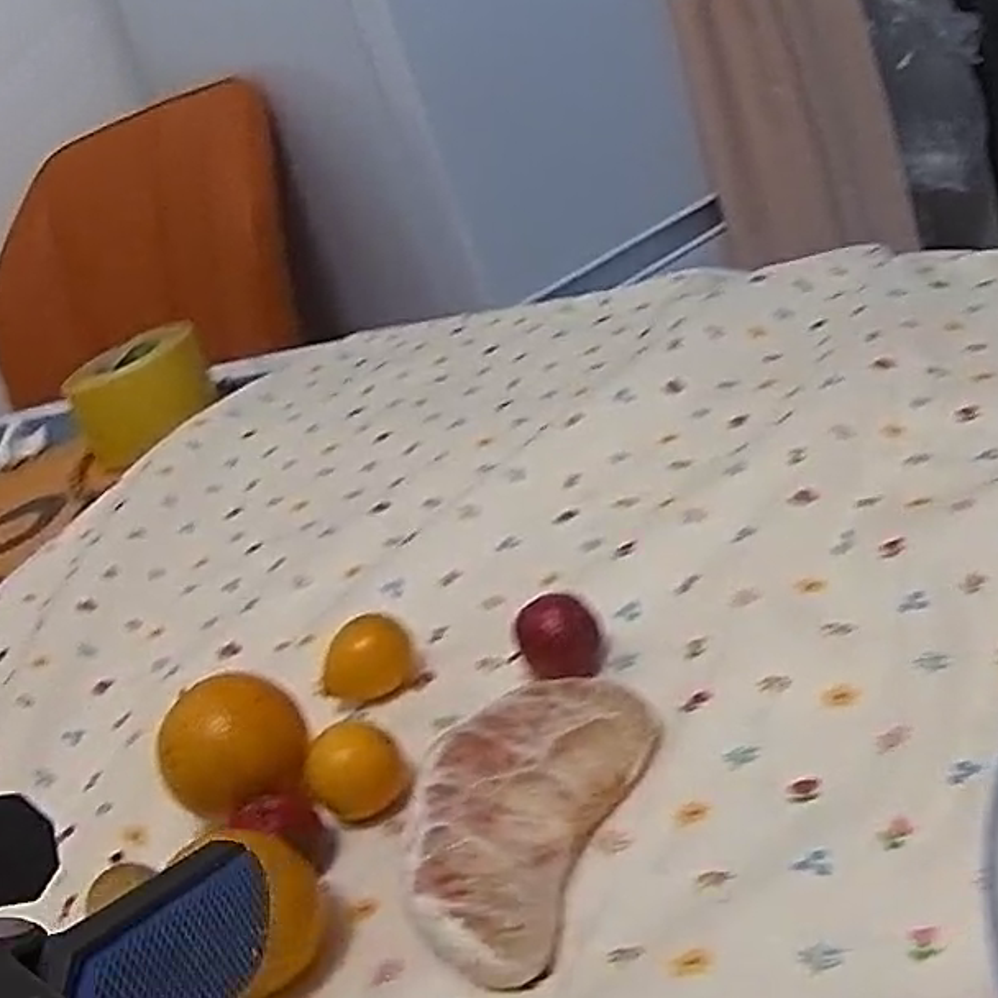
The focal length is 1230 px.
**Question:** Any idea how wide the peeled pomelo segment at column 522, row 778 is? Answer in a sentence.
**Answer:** The breadth of the peeled pomelo segment at column 522, row 778 is about 40 mm.

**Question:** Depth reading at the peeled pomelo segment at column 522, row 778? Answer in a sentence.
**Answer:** The scene depth at the peeled pomelo segment at column 522, row 778 is 277 mm.

